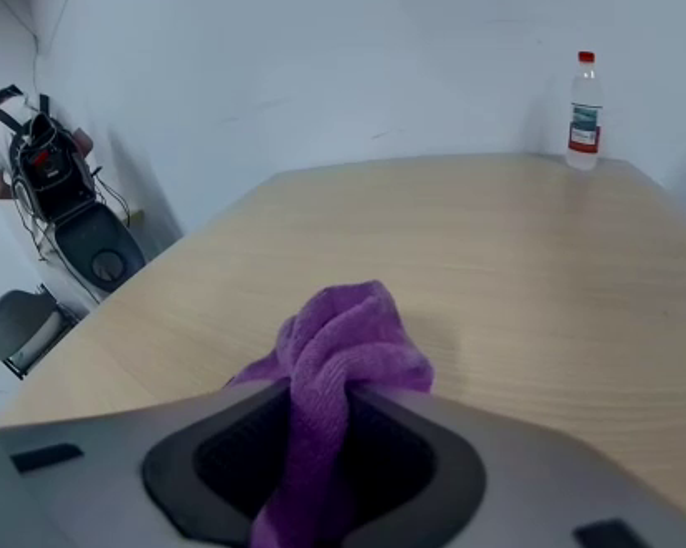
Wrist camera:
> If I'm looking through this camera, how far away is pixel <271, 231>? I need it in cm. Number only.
44.7
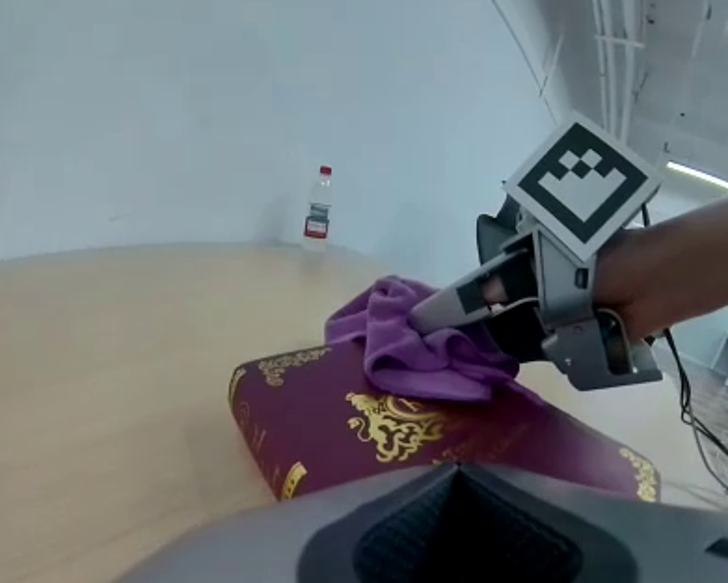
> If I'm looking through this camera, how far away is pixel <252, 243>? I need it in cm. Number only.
83.7
